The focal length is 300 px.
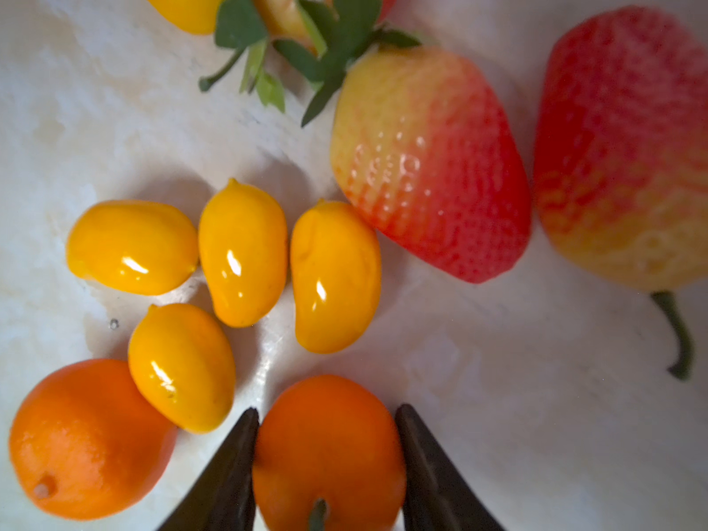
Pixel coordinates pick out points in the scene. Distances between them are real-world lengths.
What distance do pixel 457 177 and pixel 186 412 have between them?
0.091m

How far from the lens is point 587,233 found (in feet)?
0.229

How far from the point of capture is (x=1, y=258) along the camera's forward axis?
97 mm

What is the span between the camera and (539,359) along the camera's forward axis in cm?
9.7

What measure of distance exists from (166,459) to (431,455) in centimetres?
8.0

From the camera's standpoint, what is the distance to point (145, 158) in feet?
0.301

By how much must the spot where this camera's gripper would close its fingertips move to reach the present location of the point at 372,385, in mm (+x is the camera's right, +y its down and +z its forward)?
(13, -11, 3)

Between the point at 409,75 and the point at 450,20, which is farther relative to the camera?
the point at 450,20

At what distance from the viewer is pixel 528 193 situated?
7.7 cm

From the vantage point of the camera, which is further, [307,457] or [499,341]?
[499,341]

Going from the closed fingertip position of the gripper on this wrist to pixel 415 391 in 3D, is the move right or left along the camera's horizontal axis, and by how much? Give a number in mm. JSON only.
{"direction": "right", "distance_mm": 27}

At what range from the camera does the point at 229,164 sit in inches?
3.60

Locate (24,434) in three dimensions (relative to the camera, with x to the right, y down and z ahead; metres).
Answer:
(-0.086, 0.041, 0.072)

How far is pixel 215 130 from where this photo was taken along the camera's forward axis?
0.296ft

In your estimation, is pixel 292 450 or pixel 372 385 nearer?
pixel 292 450

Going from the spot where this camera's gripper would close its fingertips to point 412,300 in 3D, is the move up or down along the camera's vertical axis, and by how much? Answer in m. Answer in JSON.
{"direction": "up", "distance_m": 0.038}

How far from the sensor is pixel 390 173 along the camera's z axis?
0.066 meters

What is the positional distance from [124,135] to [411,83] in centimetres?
9.2

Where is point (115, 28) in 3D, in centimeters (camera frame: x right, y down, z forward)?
(-7.7, -7.1, 8.7)

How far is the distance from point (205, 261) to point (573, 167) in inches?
3.60

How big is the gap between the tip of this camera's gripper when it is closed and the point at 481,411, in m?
0.048

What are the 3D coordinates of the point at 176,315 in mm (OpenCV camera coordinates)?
(-50, 13, 80)

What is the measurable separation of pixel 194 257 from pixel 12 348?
8.8 centimetres

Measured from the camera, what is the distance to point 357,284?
0.247ft
